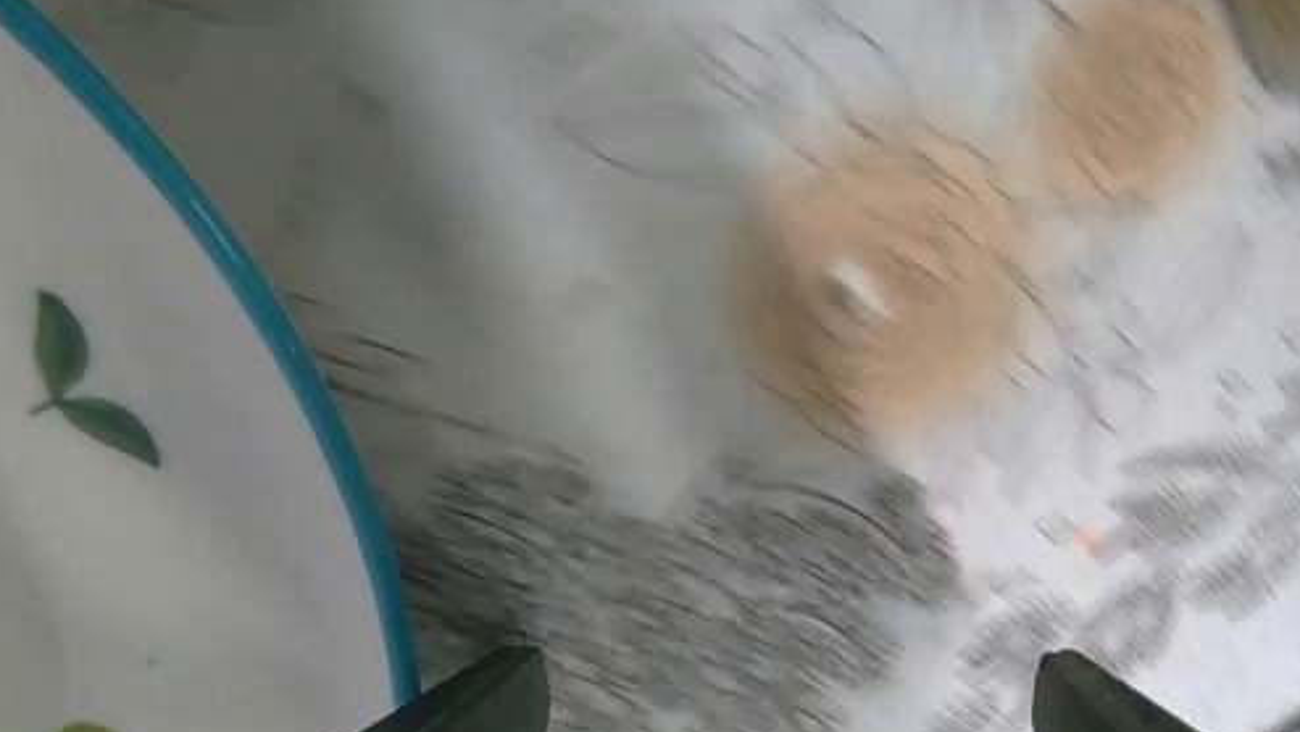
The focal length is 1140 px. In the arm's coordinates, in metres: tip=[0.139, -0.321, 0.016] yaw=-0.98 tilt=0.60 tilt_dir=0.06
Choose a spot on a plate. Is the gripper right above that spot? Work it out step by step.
Plate: at (43, 606)
Where the gripper would land: (762, 631)
Offset right in the picture ≈ -0.086 m
Offset up in the picture ≈ 0.017 m
Picture right, in the arm's axes = (cos(yaw), sin(yaw)) = (cos(-0.98), sin(-0.98)) = (0.557, -0.830)
Picture up, in the arm's axes = (-sin(yaw), cos(yaw)) = (0.830, 0.557)
Move = offset right * picture right + offset up * picture up = -0.086 * (0.557, -0.830) + 0.017 * (0.830, 0.557) = (-0.034, 0.081) m
Goal = tip + move = (0.139, -0.321) + (-0.034, 0.081) = (0.105, -0.240) m
Length of the move = sqrt((-0.034)^2 + 0.081^2) = 0.088 m
Lined up (within 0.02 m)? 0.088 >= 0.02, so no
